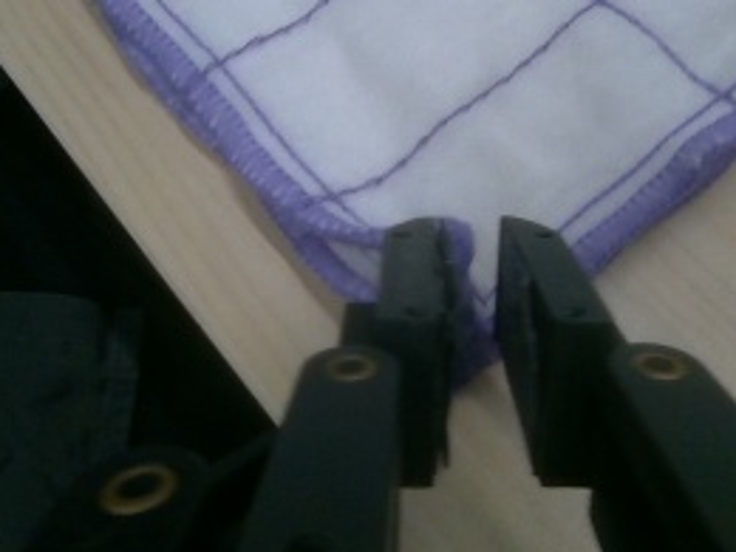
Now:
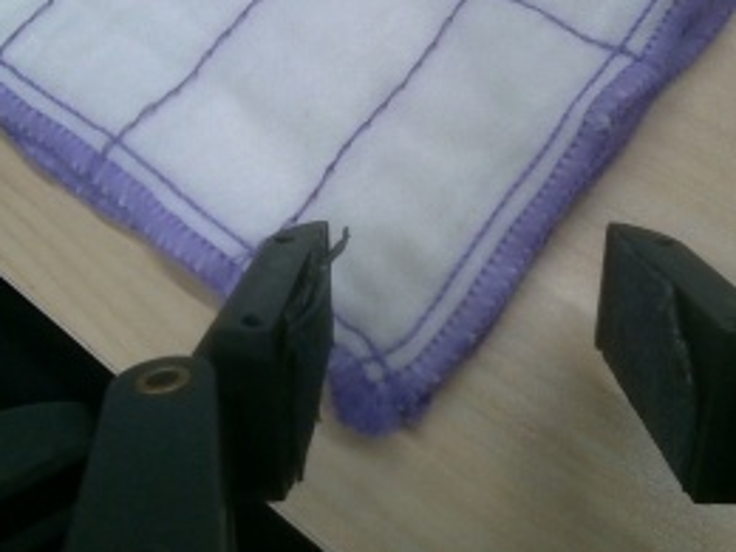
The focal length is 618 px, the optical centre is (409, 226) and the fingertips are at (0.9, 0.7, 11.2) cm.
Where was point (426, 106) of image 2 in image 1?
[525, 104]
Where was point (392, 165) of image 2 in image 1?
[482, 152]
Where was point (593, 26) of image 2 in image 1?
[703, 67]
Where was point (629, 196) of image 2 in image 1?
[698, 238]
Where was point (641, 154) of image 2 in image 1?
[718, 200]
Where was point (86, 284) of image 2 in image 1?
[159, 193]
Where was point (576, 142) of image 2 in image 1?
[662, 174]
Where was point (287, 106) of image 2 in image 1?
[392, 71]
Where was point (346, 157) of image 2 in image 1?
[441, 133]
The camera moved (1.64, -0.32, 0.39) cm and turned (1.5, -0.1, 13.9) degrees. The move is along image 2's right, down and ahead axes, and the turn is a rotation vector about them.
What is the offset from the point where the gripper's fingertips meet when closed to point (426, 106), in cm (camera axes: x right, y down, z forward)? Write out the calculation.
Same point in image 1: (525, 104)
Lens distortion: small
Without the rotation = (525, 104) rotated by (-1.5, 0.1, -13.9) degrees = (495, 96)
Parallax in x = 495 - 426 = 69 px
Pixels from centre = 495 - 409 = 86 px
Depth = (focal length · move right - pixels from centre · move ahead) / parallax = (618 · 1.64 - 86 · 0.39) / 69 = (1013.52 - 33.54) / 69 = 979.98 / 69 = 14.2 cm
Right of the camera = (x - centre x) · depth / focal length = (426 - 409) · 14.2 / 618 = 0.4 cm
Down from the camera = (y - centre y) · depth / focal length = (106 - 226) · 14.2 / 618 = -2.8 cm
Offset = (right, down, depth) - fingertips = (0.4, -2.8, 14.2) - (0.9, 0.7, 11.2) = (-0.5, -3.5, 3.0) cm
Between the fingers? no
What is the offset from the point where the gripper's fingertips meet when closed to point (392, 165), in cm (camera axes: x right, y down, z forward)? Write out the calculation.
Same point in image 1: (482, 152)
Lens distortion: small
Without the rotation = (482, 152) rotated by (-1.5, 0.1, -13.9) degrees = (465, 153)
Parallax in x = 465 - 392 = 73 px
Pixels from centre = 465 - 409 = 56 px
Depth = (focal length · move right - pixels from centre · move ahead) / parallax = (618 · 1.64 - 56 · 0.39) / 73 = (1013.52 - 21.84) / 73 = 991.68 / 73 = 13.6 cm
Right of the camera = (x - centre x) · depth / focal length = (392 - 409) · 13.6 / 618 = -0.4 cm
Down from the camera = (y - centre y) · depth / focal length = (165 - 226) · 13.6 / 618 = -1.3 cm
Offset = (right, down, depth) - fingertips = (-0.4, -1.3, 13.6) - (0.9, 0.7, 11.2) = (-1.3, -2.0, 2.4) cm
Between the fingers? no
